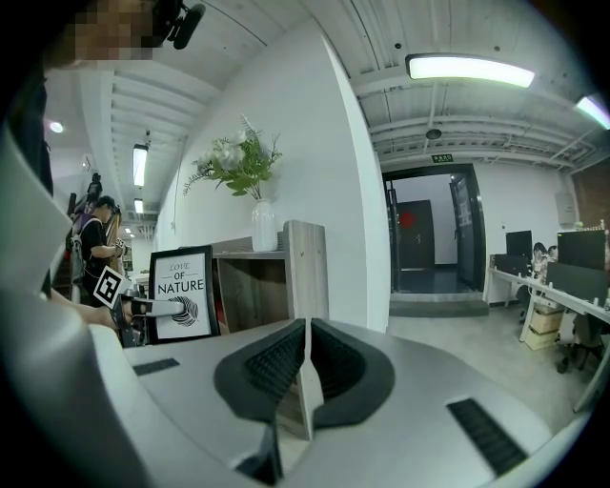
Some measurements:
Tell me how far into the scene the dark doorway at (428, 237) sits, measured from the camera. Answer in cm. Round it.
=> 249 cm.
The shelf at (308, 268) closer than pixel (196, 131)?
=> Yes.
Depth reading at pixel (407, 157)? Answer in cm. Round it.
=> 190 cm.
Would you say pixel (333, 239) is behind pixel (180, 240), depth-wise, from the camera's view?
=> No.
Pixel (193, 270) or pixel (242, 303): which one is farther away from the camera?
=> Pixel (242, 303).
How far off is pixel (209, 285) from whoever took this picture? Answer in cm. Round it.
=> 27 cm.
I'd like to know the distance between the dark doorway at (428, 237) and the shelf at (308, 268). Answer in cm. Round it.
=> 337 cm.
